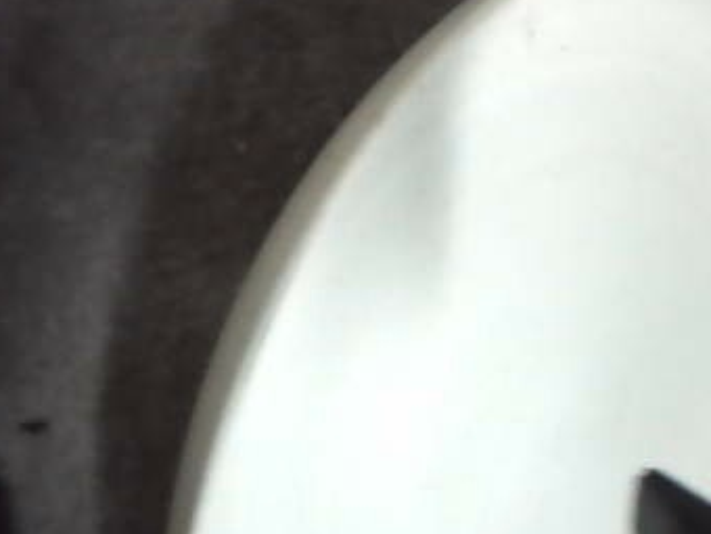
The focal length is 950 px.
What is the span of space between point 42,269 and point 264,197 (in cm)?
3.4

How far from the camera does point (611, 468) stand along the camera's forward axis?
8.06 inches

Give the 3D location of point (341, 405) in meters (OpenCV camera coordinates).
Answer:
(-0.002, 0.022, 0.153)

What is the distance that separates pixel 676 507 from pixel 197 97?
3.15 inches

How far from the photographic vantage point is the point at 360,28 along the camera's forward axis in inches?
5.67

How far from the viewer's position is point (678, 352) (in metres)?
0.211

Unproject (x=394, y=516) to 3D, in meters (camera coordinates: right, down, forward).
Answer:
(0.007, 0.044, 0.168)

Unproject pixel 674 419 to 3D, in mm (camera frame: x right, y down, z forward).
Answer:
(71, 34, 215)

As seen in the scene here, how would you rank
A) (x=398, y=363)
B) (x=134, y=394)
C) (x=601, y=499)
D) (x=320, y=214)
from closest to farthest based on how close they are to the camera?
1. (x=320, y=214)
2. (x=134, y=394)
3. (x=398, y=363)
4. (x=601, y=499)

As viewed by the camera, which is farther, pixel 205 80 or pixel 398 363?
pixel 398 363

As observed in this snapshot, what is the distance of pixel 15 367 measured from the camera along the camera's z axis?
4.85 inches

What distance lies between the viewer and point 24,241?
12.1cm

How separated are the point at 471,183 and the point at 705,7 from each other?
0.173 feet

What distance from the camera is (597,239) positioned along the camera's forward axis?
0.186 m

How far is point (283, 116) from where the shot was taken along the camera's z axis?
0.457ft

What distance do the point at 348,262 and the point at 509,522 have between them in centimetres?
7.3

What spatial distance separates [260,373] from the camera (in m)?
0.139

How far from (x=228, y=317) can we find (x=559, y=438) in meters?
0.083

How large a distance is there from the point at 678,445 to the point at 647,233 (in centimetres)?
5.4

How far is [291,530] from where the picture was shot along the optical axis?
0.151 m

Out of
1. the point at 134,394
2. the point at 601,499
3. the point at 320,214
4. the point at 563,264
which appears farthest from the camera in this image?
the point at 601,499

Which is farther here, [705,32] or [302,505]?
[705,32]

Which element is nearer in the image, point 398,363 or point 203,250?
point 203,250
